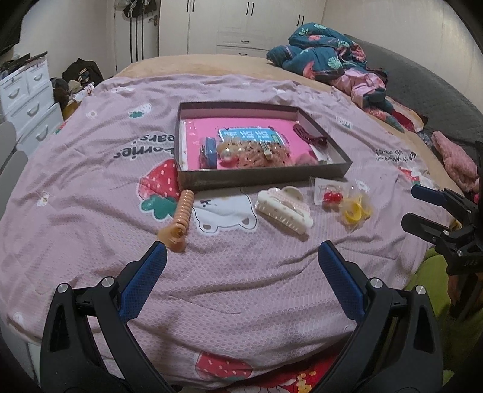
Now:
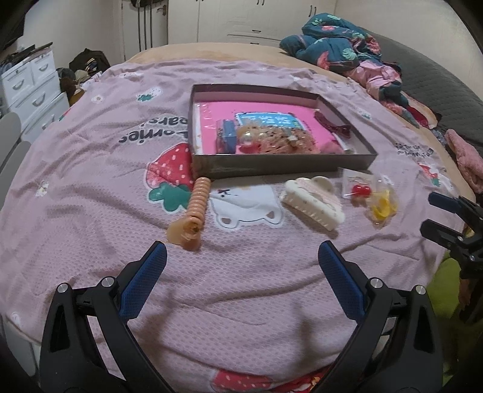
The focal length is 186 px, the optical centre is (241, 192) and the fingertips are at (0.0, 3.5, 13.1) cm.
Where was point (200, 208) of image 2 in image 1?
[184, 216]
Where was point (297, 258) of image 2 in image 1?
[269, 258]
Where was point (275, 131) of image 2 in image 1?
[252, 146]
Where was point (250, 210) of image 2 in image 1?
[227, 217]
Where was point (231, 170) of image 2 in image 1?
[212, 183]
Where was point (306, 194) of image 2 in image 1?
[276, 203]
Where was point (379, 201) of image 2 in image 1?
[351, 206]
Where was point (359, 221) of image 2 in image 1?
[330, 225]
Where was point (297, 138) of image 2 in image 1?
[272, 152]
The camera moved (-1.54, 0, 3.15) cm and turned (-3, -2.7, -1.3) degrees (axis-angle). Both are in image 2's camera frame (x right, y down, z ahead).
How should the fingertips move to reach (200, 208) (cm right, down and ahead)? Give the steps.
Same point in image 1: (184, 216)
Lens distortion: small
Corrected for the turn = (184, 216) rotated by (3, 2.7, 1.3) degrees = (193, 205)
Shift in x = 193 − 200 = -7 px, too small to triangulate
Estimated depth ≈ 17.1 cm
Right of the camera = (x − centre x) × depth ÷ focal length = (200 − 241) × 17.1 ÷ 186 = -3.8 cm
Down from the camera = (y − centre y) × depth ÷ focal length = (208 − 192) × 17.1 ÷ 186 = 1.5 cm
Offset = (right, down, depth) − fingertips = (-3.8, 1.5, 17.1) − (0.0, 3.5, 13.1) = (-3.8, -2.0, 4.0) cm
Between the fingers? no
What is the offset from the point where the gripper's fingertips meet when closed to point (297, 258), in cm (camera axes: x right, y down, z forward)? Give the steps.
Same point in image 1: (269, 258)
Lens distortion: too large to triangulate
Estimated depth ≈ 16.4 cm
Right of the camera ≈ 5.4 cm
Down from the camera ≈ 6.3 cm
Offset = (right, down, depth) − fingertips = (5.4, 6.3, 16.4) − (0.0, 3.5, 13.1) = (5.4, 2.8, 3.3) cm
Between the fingers? no
